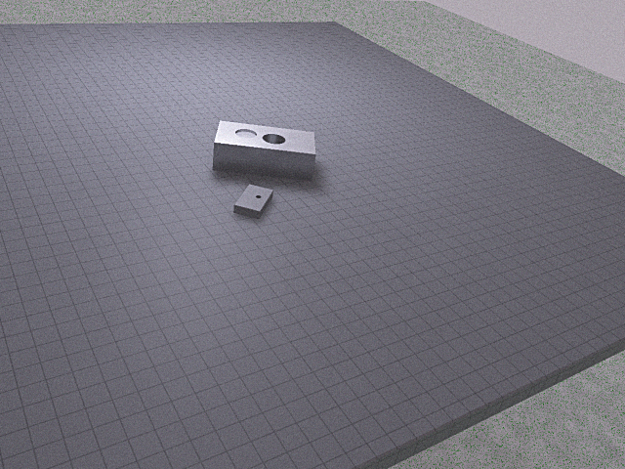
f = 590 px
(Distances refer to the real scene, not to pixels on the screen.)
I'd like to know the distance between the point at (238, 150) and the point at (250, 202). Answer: Approximately 117 millimetres
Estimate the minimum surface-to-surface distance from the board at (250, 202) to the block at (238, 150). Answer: Approximately 56 millimetres
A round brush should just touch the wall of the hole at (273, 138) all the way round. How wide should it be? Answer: Approximately 39 millimetres
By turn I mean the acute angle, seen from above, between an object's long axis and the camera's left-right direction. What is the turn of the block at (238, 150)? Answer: Approximately 2°
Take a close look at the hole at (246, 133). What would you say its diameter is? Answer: Approximately 35 millimetres
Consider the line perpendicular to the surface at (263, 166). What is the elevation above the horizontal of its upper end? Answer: Approximately 0°
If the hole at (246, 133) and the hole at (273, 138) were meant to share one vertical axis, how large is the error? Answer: Approximately 47 millimetres
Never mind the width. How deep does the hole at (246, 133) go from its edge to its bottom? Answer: Approximately 5 millimetres
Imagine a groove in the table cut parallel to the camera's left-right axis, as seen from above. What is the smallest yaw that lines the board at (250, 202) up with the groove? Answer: Approximately 77°
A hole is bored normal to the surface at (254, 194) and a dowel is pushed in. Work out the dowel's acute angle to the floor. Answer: Approximately 88°
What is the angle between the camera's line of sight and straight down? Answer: Approximately 57°
